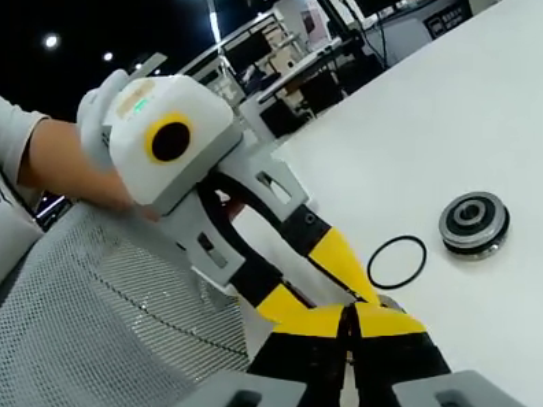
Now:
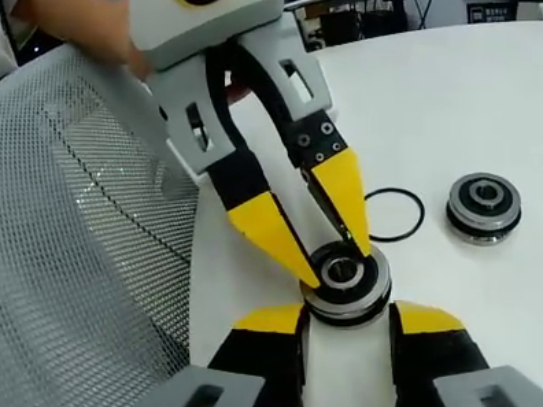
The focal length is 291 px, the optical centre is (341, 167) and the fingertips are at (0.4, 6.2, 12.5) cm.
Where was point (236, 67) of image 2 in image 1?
[225, 187]
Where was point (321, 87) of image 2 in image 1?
[295, 186]
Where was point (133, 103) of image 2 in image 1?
[154, 236]
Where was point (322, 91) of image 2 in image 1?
[297, 189]
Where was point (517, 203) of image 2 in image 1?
[501, 208]
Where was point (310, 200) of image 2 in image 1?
[324, 277]
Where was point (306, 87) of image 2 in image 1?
[283, 189]
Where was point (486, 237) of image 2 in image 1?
[484, 251]
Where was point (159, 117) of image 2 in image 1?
[179, 249]
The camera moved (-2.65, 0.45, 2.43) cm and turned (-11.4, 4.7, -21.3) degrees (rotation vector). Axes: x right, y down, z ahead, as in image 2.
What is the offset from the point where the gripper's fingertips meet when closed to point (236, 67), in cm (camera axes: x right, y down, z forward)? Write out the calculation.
Match in image 1: (225, 187)
Lens distortion: large, but it mostly cancels out here
Without the rotation = (225, 187) rotated by (11.4, -4.7, 21.3) degrees = (206, 79)
Disparity in x = 206 - 236 = -30 px
Pixels from centre = 206 - 341 = -135 px
Depth = (focal length × move right - pixels from centre × move ahead) / disparity = (291 × (-2.65) - (-135) × 2.43) / (-30) = (-771.15 - (-328.05)) / (-30) = -443.1 / (-30) = 14.8 cm
Right of the camera ≈ -5.8 cm
Down from the camera ≈ -5.6 cm
From the fingertips = (right, down, depth) - fingertips = (-5.8, -5.6, 14.8) - (0.4, 6.2, 12.5) = (-6.2, -11.8, 2.3) cm
Between the fingers? no
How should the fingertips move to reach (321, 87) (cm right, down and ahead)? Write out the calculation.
Match in image 1: (295, 186)
Lens distortion: small
Without the rotation = (295, 186) rotated by (11.4, -4.7, 21.3) degrees = (277, 106)
Disparity in x = 277 - 321 = -44 px
Pixels from centre = 277 - 341 = -64 px
Depth = (focal length × move right - pixels from centre × move ahead) / disparity = (291 × (-2.65) - (-64) × 2.43) / (-44) = (-771.15 - (-155.52)) / (-44) = -615.63 / (-44) = 14.0 cm
Right of the camera ≈ -1.0 cm
Down from the camera ≈ -4.0 cm
From the fingertips = (right, down, depth) - fingertips = (-1.0, -4.0, 14.0) - (0.4, 6.2, 12.5) = (-1.4, -10.2, 1.5) cm
Between the fingers? no
